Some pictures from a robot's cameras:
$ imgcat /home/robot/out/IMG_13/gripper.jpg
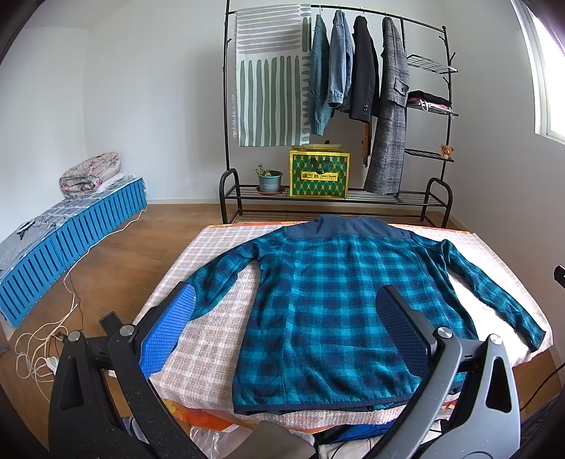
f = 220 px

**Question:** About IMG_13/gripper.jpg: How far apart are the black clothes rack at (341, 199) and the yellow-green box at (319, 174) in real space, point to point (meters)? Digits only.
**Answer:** 0.20

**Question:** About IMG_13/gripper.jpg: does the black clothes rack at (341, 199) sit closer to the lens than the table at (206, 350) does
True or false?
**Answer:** false

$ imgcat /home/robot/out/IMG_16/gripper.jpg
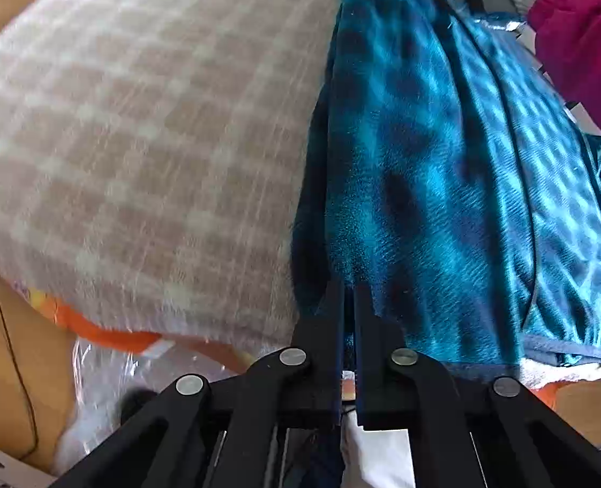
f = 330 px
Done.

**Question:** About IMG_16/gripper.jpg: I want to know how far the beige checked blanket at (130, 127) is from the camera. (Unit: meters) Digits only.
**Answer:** 0.17

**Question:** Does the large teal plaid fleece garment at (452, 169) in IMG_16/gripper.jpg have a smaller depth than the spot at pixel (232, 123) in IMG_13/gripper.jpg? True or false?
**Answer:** true

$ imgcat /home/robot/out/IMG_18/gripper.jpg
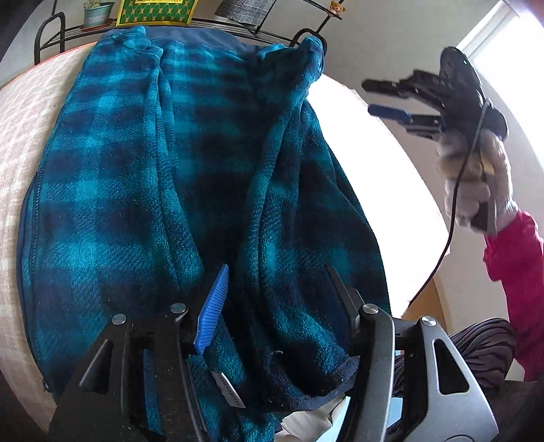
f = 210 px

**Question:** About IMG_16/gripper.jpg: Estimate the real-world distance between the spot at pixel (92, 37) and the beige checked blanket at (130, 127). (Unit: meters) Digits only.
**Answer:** 0.10

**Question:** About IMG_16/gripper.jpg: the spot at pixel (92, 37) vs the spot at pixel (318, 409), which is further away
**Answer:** spot at pixel (92, 37)

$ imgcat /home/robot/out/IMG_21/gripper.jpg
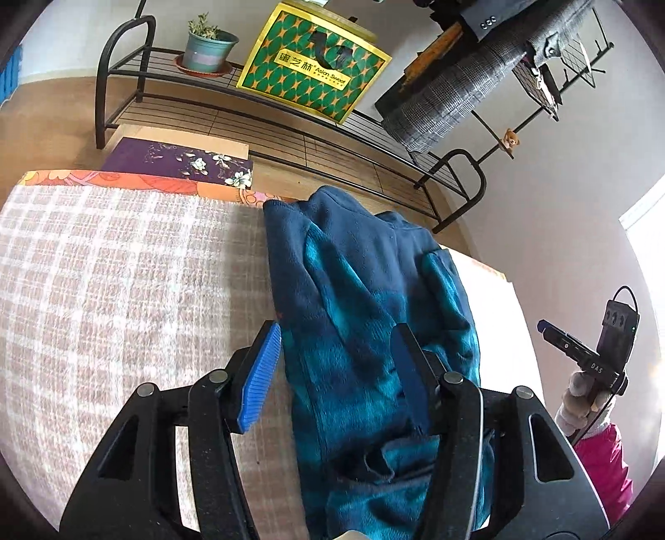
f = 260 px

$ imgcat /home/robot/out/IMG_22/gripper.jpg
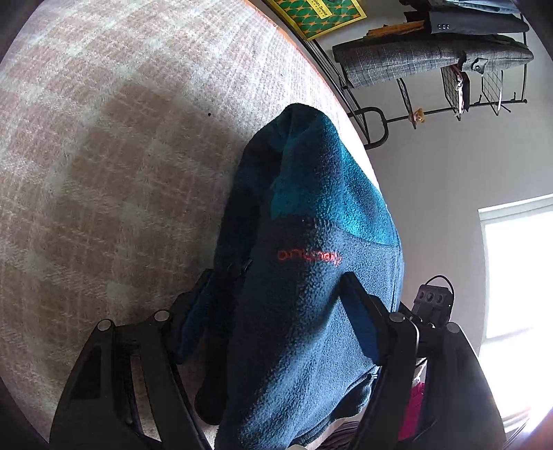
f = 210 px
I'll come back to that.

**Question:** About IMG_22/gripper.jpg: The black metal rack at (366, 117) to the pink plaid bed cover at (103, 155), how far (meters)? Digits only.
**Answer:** 1.53

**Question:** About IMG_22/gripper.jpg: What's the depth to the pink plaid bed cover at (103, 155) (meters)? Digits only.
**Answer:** 0.08

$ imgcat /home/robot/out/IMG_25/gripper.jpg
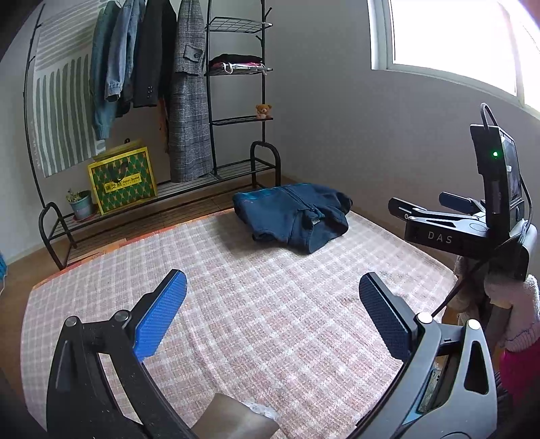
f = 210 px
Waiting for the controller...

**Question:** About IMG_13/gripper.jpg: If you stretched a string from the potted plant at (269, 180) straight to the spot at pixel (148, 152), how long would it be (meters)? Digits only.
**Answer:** 1.32

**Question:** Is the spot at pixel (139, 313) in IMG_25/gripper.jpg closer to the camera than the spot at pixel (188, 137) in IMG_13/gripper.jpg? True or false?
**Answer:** true

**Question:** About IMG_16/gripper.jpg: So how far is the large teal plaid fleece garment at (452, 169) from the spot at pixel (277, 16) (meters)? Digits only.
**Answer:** 0.21

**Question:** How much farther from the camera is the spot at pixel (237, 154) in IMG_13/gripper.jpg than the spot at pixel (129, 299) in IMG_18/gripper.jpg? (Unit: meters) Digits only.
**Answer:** 1.51

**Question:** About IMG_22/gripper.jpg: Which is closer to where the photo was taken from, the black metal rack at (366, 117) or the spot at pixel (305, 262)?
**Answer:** spot at pixel (305, 262)

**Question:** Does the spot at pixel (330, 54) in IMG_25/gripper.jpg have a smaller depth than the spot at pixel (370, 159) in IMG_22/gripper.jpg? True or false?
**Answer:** true

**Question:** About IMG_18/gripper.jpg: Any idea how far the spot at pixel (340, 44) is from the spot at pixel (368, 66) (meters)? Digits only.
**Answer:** 0.33

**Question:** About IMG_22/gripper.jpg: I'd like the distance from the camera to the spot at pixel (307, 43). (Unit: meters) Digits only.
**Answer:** 0.64

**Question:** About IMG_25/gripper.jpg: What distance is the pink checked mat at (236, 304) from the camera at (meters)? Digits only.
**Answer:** 0.36

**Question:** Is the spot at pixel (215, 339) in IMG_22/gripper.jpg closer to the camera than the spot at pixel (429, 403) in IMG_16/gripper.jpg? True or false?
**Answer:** false

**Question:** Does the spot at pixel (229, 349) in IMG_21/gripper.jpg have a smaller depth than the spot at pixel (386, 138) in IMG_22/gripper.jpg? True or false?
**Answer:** true

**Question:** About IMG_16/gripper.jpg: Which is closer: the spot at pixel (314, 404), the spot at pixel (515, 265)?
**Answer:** spot at pixel (314, 404)

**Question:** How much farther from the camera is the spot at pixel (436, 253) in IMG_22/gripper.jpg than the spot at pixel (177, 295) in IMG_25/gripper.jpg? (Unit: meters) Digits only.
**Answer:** 0.98

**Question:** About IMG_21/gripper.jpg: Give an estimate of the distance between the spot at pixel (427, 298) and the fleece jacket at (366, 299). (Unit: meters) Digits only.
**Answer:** 0.14

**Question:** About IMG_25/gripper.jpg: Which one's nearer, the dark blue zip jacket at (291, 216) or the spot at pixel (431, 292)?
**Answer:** spot at pixel (431, 292)

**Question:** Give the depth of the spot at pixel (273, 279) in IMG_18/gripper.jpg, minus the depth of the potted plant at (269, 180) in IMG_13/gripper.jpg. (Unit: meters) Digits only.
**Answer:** -1.17

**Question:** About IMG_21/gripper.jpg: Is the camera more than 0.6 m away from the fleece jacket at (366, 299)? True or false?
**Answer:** false

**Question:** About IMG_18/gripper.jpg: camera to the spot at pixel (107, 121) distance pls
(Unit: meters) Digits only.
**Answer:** 0.13

